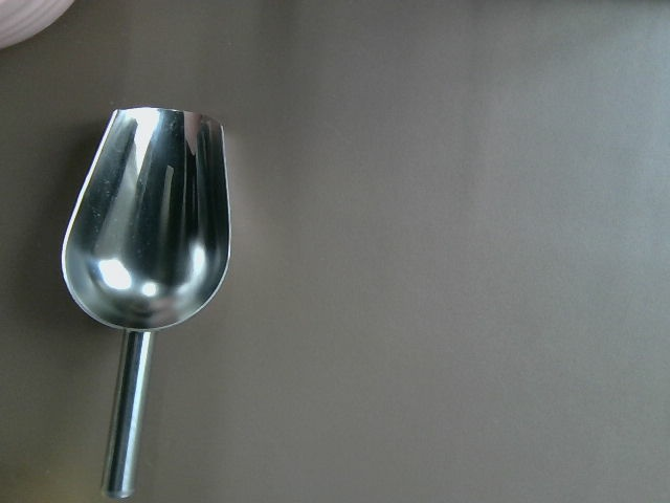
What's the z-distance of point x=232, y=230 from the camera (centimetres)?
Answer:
33.4
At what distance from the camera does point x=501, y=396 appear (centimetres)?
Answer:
35.3
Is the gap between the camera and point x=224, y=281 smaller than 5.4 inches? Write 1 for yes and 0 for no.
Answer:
0
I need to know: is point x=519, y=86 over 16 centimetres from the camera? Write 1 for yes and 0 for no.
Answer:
1
